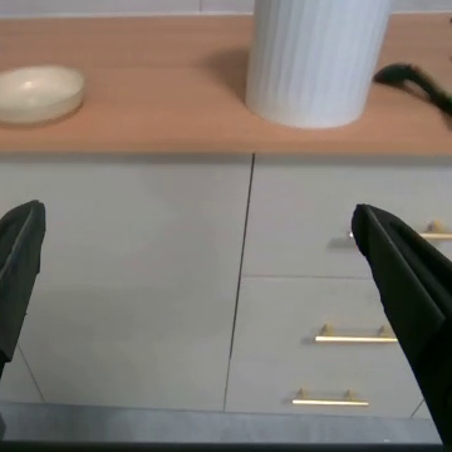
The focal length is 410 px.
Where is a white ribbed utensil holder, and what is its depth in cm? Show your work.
Position in the image: (317, 44)
Edges: (251, 54), (375, 67)
Span in the image = sqrt((375 - 251)^2 + (67 - 54)^2) = 125 px
True span: about 13.1 cm
Distance from the camera = focal length * true span / span in the image = 410 * 13.1 / 125 = 43.0 cm
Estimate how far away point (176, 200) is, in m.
0.511
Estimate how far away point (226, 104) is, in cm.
51.0
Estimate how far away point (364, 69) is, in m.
0.429
